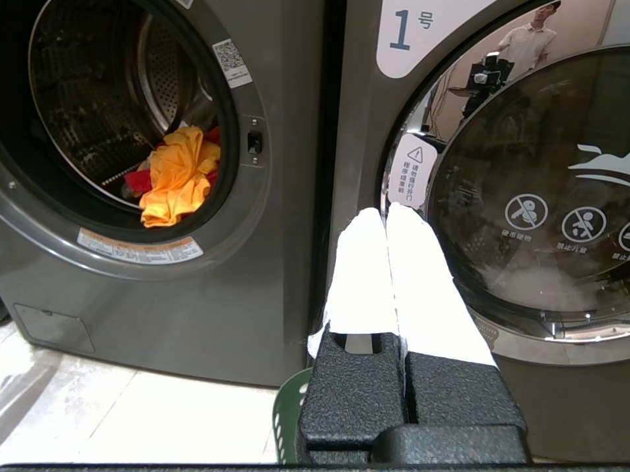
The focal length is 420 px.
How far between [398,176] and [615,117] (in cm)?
27.0

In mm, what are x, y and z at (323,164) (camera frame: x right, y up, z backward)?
(12, 114, -691)

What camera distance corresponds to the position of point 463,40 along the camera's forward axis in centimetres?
46.9

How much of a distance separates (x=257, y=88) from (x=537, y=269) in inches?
19.37

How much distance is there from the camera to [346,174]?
643 millimetres

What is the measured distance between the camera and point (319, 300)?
2.811ft

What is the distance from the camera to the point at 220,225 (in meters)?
0.787

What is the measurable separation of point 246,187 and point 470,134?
0.377 m

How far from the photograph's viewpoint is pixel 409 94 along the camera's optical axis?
523mm

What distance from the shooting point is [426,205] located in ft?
1.945

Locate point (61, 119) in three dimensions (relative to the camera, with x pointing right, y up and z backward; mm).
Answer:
(-500, 230, -885)

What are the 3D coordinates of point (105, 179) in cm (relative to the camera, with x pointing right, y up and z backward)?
(-43.8, 11.8, -93.2)

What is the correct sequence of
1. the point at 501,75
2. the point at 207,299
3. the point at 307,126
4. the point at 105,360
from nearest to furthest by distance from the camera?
the point at 501,75 → the point at 307,126 → the point at 207,299 → the point at 105,360

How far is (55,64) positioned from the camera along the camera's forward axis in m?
0.850

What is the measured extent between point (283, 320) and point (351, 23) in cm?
56.2

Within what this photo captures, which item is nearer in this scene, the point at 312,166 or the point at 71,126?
the point at 312,166

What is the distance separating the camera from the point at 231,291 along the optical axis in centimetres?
84.0

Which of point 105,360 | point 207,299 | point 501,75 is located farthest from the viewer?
point 105,360

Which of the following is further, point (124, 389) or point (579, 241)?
point (124, 389)

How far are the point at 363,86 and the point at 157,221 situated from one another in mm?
507

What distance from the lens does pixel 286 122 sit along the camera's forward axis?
62.0cm

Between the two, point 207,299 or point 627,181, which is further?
point 207,299

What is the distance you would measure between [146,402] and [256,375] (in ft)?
0.889
